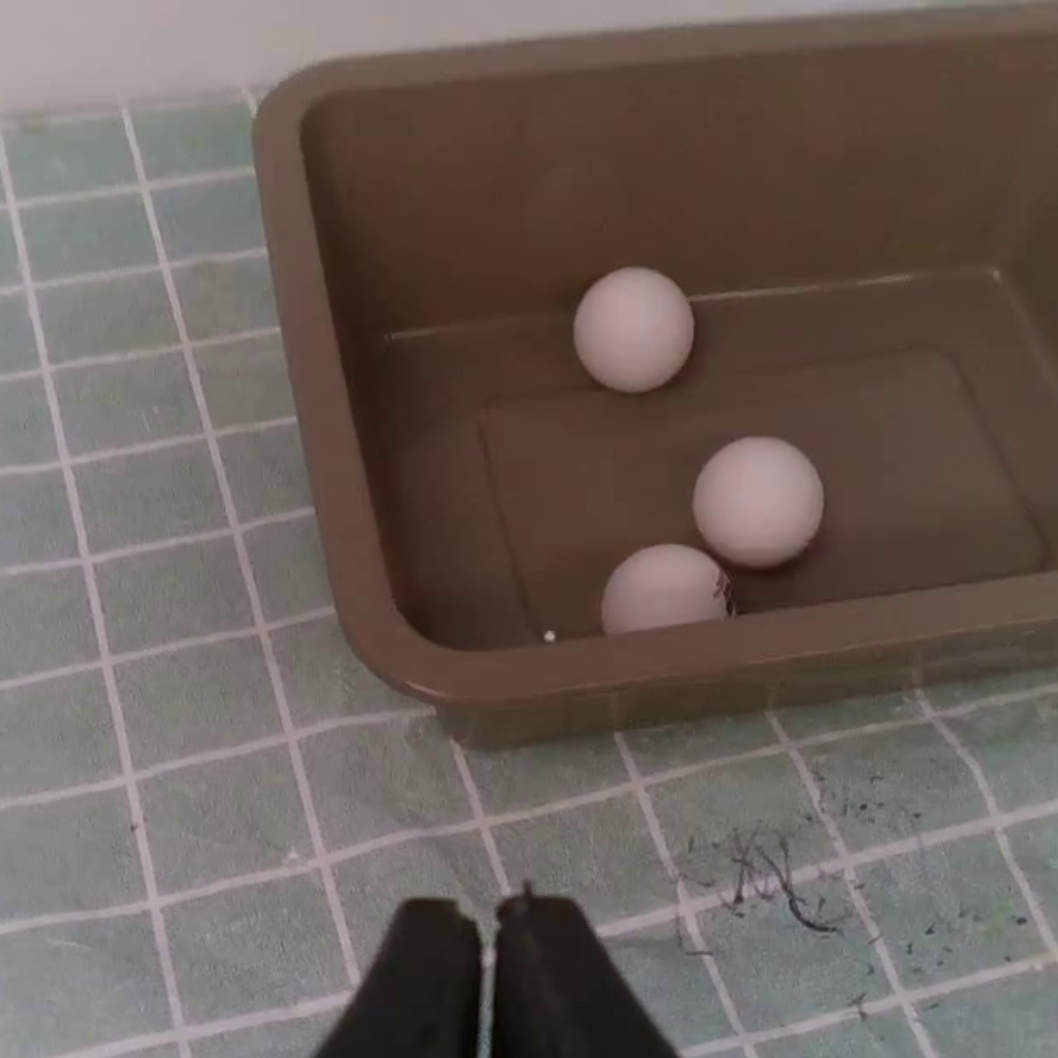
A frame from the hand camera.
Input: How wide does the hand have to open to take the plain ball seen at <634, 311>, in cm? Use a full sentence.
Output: To grasp the plain ball seen at <634, 311>, the gripper must open about 3.9 centimeters.
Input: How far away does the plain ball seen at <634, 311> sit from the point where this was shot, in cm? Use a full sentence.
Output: Measured from the camera, the plain ball seen at <634, 311> is 50.4 centimeters away.
